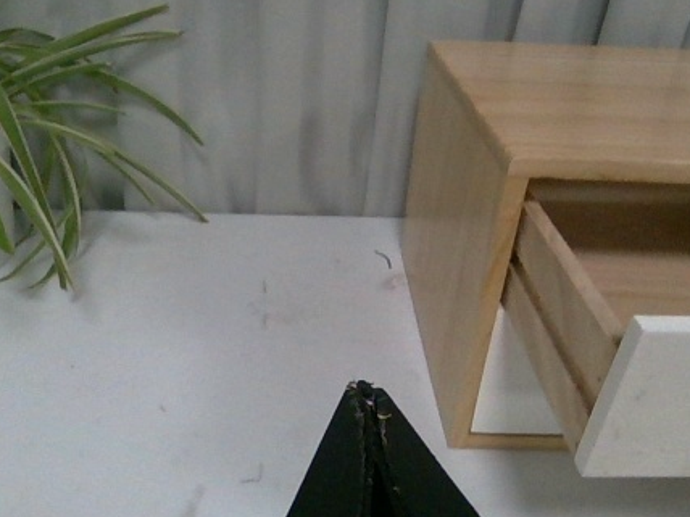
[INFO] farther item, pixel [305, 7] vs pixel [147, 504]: Pixel [305, 7]
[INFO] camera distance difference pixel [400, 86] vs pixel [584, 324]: 32.9 cm
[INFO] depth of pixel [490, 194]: 35.7 cm
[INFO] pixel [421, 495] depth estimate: 7.5 cm
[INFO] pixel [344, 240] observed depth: 66.2 cm
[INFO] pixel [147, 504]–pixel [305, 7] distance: 42.4 cm
